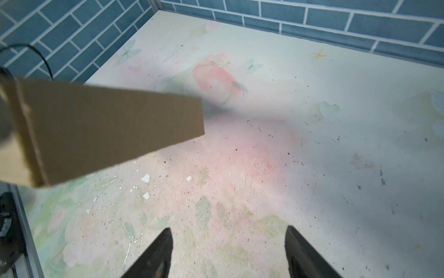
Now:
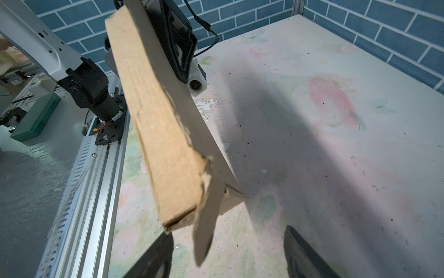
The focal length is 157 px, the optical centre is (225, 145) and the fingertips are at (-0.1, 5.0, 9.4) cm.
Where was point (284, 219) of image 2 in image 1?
[220, 209]
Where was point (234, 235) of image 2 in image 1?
[188, 255]
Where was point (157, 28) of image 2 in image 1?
out of view
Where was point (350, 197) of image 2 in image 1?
[258, 155]
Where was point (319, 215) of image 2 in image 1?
[243, 186]
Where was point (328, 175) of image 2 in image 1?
[237, 147]
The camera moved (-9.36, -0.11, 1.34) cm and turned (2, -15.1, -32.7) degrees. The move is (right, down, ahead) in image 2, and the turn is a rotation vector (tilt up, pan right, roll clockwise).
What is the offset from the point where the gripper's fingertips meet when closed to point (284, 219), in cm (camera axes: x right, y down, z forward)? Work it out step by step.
In image 1: (220, 209)
Lens distortion: small
With the camera's turn undone = (220, 209) rotated by (-2, 15.1, 32.7) degrees = (224, 213)
Disparity in x = 224 - 284 = -60 px
Pixels from centre = 224 - 225 = -1 px
Depth = (focal length × move right - pixels from centre × move ahead) / disparity = (157 × (-9.36) - (-1) × 1.34) / (-60) = (-1469.52 - (-1.34)) / (-60) = -1468.18 / (-60) = 24.5 cm
Right of the camera ≈ 9.1 cm
Down from the camera ≈ 10.8 cm
Offset = (right, down, depth) - fingertips = (9.1, 10.8, 24.5) - (-0.1, 5.0, 9.4) = (9.2, 5.8, 15.1) cm
Between the fingers? no
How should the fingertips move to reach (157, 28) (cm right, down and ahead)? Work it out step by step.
In image 1: out of view, so can't triangulate
Depth ≈ 16.7 cm
Right of the camera ≈ -7.3 cm
Down from the camera ≈ -11.7 cm
Offset = (right, down, depth) - fingertips = (-7.3, -11.7, 16.7) - (-0.1, 5.0, 9.4) = (-7.2, -16.7, 7.3) cm
Between the fingers? no
